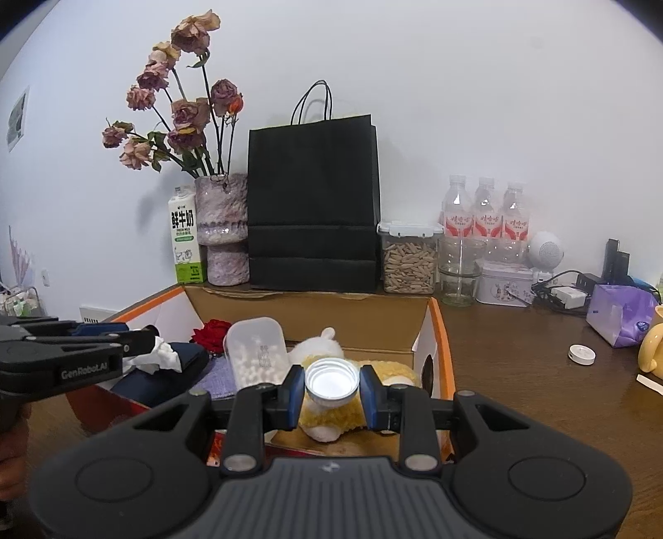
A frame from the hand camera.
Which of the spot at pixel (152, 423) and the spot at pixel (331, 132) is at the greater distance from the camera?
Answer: The spot at pixel (331, 132) is deeper.
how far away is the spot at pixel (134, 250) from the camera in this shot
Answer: Depth: 33.3 in.
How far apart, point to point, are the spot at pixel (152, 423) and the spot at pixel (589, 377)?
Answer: 16.2 in or so.
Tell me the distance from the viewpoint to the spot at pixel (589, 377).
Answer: It's 10.4 in away.
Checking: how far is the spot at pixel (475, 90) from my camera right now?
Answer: Roughly 19.3 in from the viewpoint.
